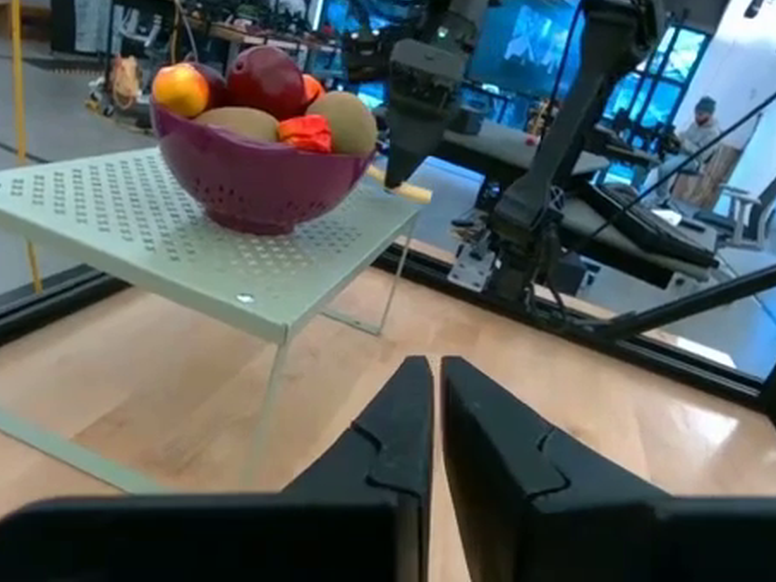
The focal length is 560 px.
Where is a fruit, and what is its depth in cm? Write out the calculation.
Pixel: (263, 72)
Opposite edges: (227, 83), (303, 83)
Apparent span = 303 - 227 = 76 px
Actual span ~ 4.6 cm
Depth = focal length * actual span / apparent span = 560 * 4.6 / 76 = 33.9 cm
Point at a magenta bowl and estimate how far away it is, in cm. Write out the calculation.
Pixel: (263, 186)
Opposite edges: (165, 160), (339, 202)
Apparent span = sqrt((339 - 165)**2 + (202 - 160)**2) = 179 px
Actual span ~ 10.8 cm
Depth = focal length * actual span / apparent span = 560 * 10.8 / 179 = 33.8 cm
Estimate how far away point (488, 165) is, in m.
1.148
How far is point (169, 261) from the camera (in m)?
0.305
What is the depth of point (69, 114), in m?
3.979
